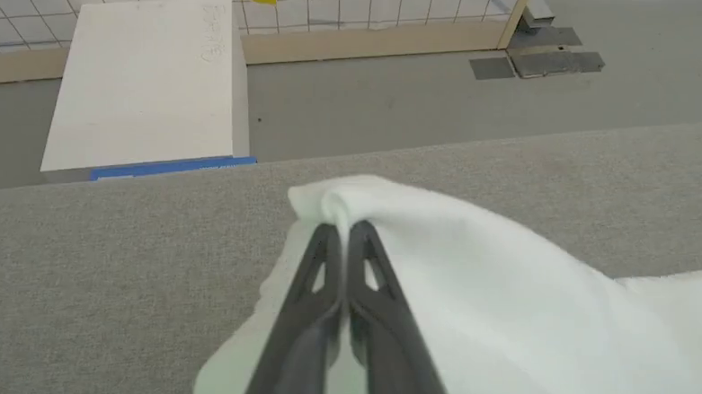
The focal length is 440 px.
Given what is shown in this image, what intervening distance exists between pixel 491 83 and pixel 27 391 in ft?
2.424

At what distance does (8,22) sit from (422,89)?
2.073 ft

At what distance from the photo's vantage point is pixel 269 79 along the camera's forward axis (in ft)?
2.428

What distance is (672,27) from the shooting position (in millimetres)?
856

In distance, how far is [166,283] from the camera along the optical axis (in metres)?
0.212

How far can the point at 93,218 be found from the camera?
0.766ft

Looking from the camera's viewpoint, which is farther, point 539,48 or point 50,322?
point 539,48

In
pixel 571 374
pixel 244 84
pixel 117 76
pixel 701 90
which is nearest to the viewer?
pixel 571 374

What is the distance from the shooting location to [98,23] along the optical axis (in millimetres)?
593

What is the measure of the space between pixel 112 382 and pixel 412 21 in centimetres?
68.0

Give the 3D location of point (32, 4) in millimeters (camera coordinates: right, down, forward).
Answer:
(-447, -271, 591)

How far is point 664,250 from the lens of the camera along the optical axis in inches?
9.25

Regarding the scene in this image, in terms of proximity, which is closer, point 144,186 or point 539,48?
point 144,186

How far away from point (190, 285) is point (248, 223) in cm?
4.3

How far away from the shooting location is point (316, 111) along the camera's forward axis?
2.314ft

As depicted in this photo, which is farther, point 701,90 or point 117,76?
point 701,90

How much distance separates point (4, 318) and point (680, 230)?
34.7cm

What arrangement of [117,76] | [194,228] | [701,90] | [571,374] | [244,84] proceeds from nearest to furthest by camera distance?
1. [571,374]
2. [194,228]
3. [117,76]
4. [244,84]
5. [701,90]

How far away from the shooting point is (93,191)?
24.8 cm

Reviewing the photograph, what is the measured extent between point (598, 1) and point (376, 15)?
493 millimetres

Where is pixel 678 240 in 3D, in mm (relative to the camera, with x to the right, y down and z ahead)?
(172, 23, 239)

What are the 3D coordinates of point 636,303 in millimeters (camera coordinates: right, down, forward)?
(135, 51, 214)

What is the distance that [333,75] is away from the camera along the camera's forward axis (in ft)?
2.460
